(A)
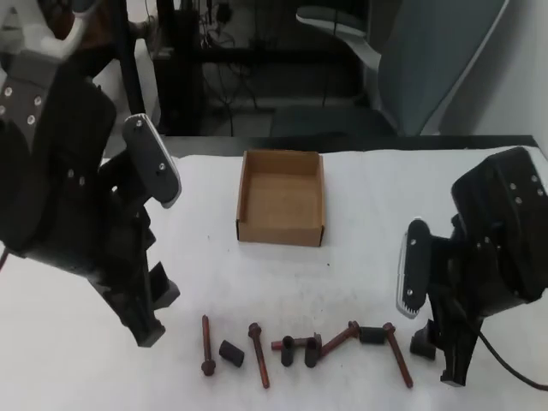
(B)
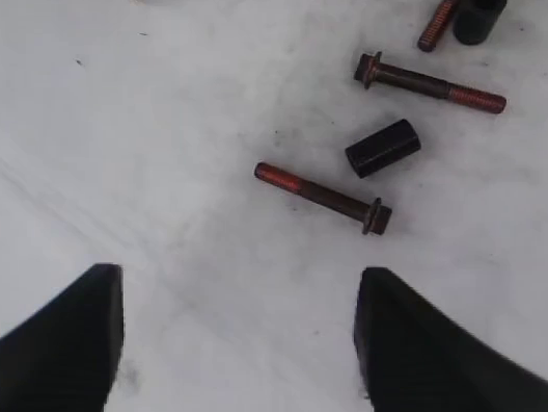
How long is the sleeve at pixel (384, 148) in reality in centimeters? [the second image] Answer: About 3.5 cm
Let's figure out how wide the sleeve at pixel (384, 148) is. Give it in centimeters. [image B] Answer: About 1.7 cm
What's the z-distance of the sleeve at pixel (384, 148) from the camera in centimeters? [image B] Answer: About 25.7 cm
